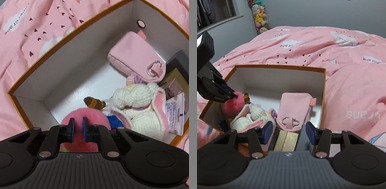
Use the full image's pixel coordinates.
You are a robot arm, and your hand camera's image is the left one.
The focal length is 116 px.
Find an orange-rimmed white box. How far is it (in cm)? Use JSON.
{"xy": [78, 59], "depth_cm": 22.3}
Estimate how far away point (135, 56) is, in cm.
20.3
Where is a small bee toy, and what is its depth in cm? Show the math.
Location: (94, 103)
Edge pixels: (83, 100), (105, 106)
Size in the image = √((105 − 83)² + (106 − 100)²) = 23 px
Real size ≈ 3.6 cm
Distance from the camera = focal length × real size / size in the image = 116 × 3.6 / 23 = 18.2 cm
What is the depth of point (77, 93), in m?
0.25
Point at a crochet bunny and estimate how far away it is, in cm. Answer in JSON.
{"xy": [138, 110], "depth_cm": 16.0}
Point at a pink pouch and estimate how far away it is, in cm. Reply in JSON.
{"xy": [133, 54], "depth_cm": 20.4}
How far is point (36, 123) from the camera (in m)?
0.17
